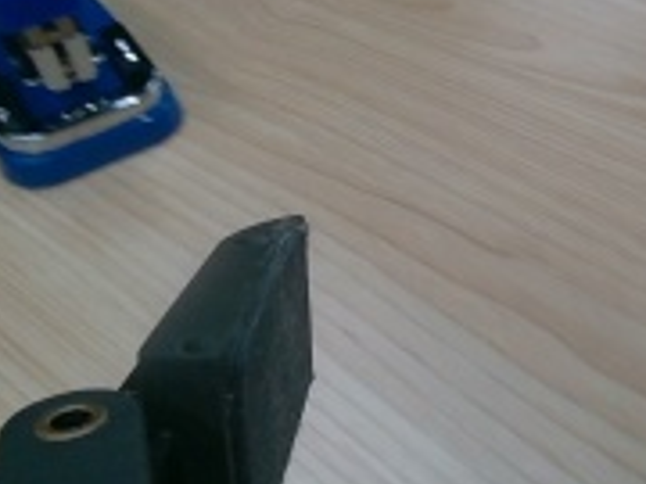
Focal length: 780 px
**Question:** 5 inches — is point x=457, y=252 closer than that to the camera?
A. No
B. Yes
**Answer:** A

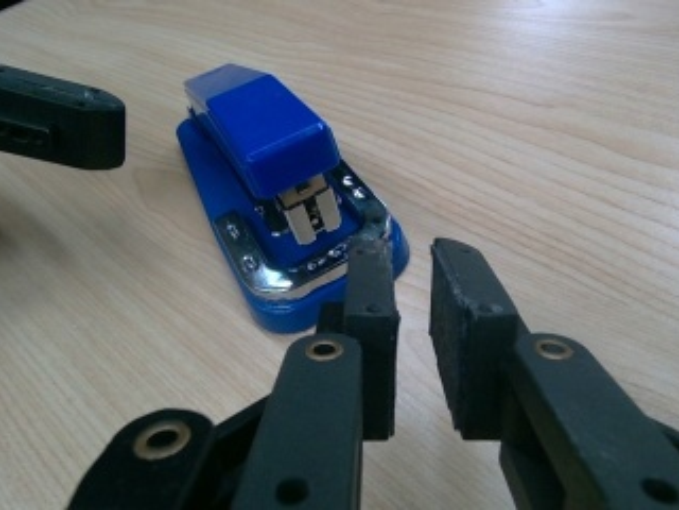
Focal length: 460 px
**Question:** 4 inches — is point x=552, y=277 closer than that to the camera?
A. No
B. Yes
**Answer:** A

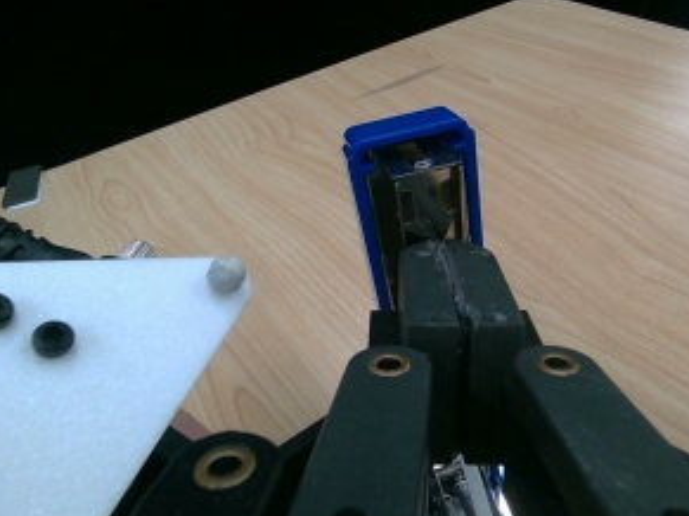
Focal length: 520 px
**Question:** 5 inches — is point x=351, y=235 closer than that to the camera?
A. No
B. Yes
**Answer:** A

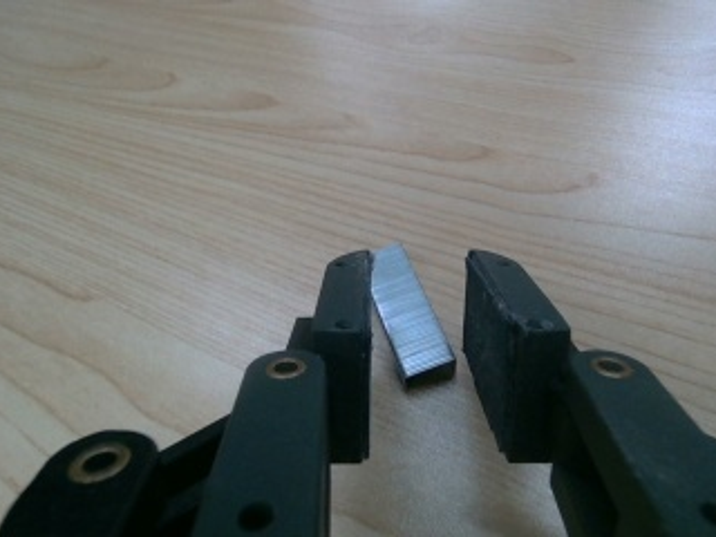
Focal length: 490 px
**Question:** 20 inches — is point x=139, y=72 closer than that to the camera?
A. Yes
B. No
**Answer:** A

